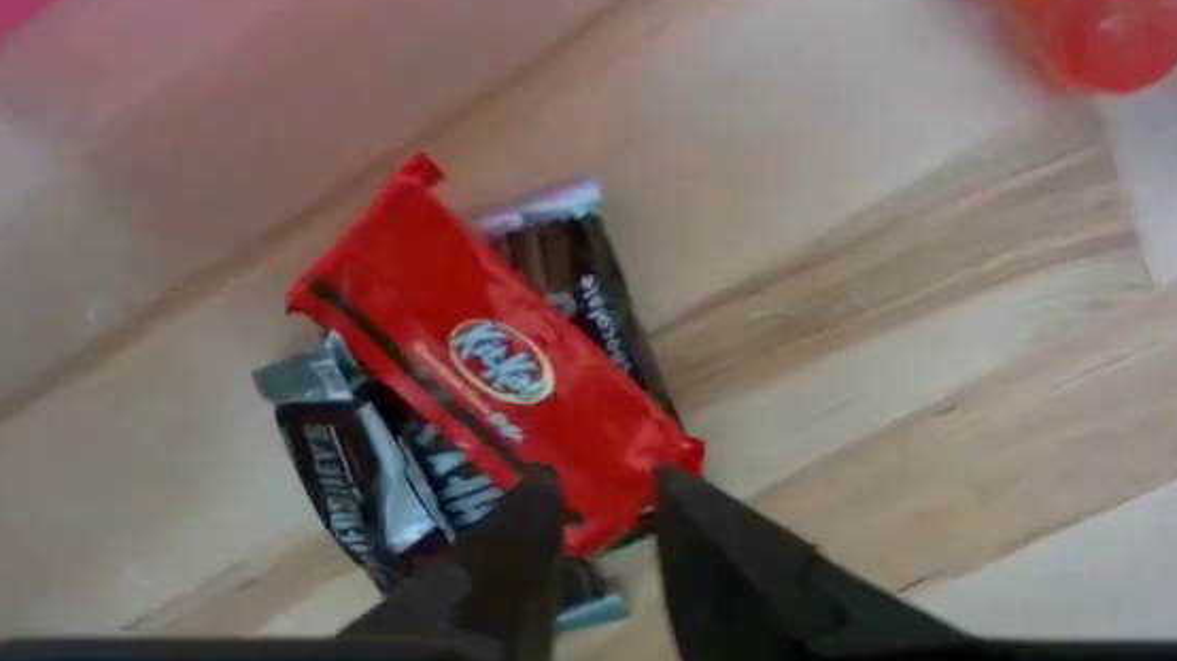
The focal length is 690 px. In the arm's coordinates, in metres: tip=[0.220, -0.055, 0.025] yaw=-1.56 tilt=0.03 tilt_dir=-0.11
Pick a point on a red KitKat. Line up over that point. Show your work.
Red KitKat: at (493, 366)
Where the gripper would land: (601, 451)
Error right in the picture ~ -0.019 m
Error up in the picture ~ 0.016 m
Picture right, in the arm's axes = (cos(yaw), sin(yaw)) = (cos(-1.56), sin(-1.56)) = (0.011, -1.000)
Picture up, in the arm's axes = (-sin(yaw), cos(yaw)) = (1.000, 0.011)
Move = error right * picture right + error up * picture up = -0.019 * (0.011, -1.000) + 0.016 * (1.000, 0.011) = (0.016, 0.019) m
Target = tip + move = (0.220, -0.055) + (0.016, 0.019) = (0.236, -0.036) m
Distance to move = sqrt(0.016**2 + 0.019**2) = 0.025 m
Already lined up (within 0.02 m)? 0.025 >= 0.02, so no
